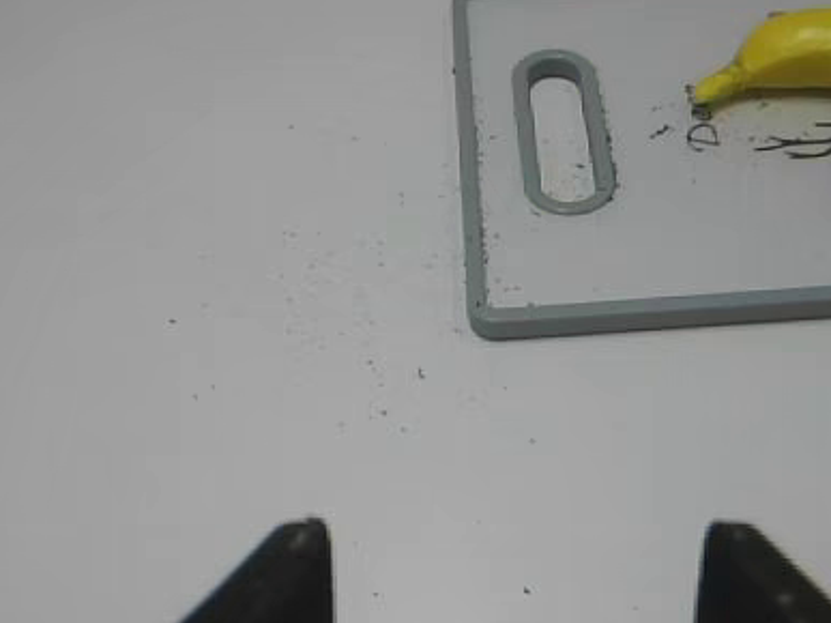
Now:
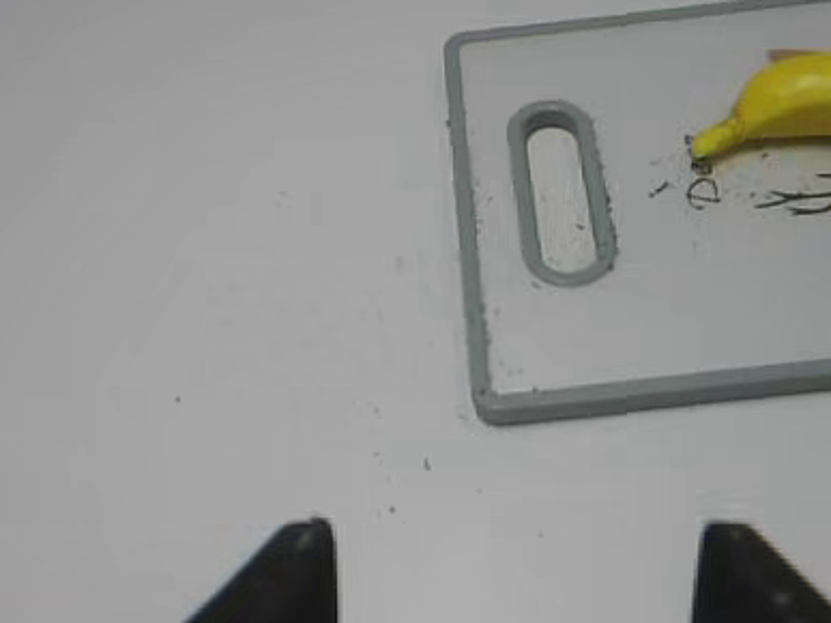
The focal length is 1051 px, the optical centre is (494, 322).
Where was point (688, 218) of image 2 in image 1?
[687, 158]
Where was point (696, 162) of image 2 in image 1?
[697, 108]
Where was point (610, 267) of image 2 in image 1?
[610, 198]
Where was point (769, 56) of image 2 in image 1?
[770, 16]
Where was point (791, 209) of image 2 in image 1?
[789, 153]
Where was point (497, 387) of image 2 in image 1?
[493, 301]
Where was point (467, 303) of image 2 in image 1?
[466, 229]
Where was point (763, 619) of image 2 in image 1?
on the gripper
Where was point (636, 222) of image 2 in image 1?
[636, 161]
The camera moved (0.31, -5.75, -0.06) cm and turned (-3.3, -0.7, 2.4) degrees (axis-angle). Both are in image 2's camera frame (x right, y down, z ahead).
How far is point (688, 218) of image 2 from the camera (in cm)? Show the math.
In image 1: (687, 158)
Lens distortion: small
Without the rotation = (687, 158) rotated by (3.3, 0.7, -2.4) degrees = (694, 87)
Disparity in y = 87 - 218 = -131 px
Pixels from centre = 87 - 322 = -235 px
Depth = (focal length * move down - pixels from centre * move ahead) / disparity = (1051 * (-5.75) - (-235) * (-0.06)) / (-131) = (-6043.25 - 14.1) / (-131) = -6057.35 / (-131) = 46.2 cm
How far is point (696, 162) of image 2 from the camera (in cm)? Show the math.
In image 1: (697, 108)
Lens distortion: small
Without the rotation = (697, 108) rotated by (3.3, 0.7, -2.4) degrees = (703, 35)
Disparity in y = 35 - 162 = -127 px
Pixels from centre = 35 - 322 = -287 px
Depth = (focal length * move down - pixels from centre * move ahead) / disparity = (1051 * (-5.75) - (-287) * (-0.06)) / (-127) = (-6043.25 - 17.22) / (-127) = -6060.47 / (-127) = 47.7 cm
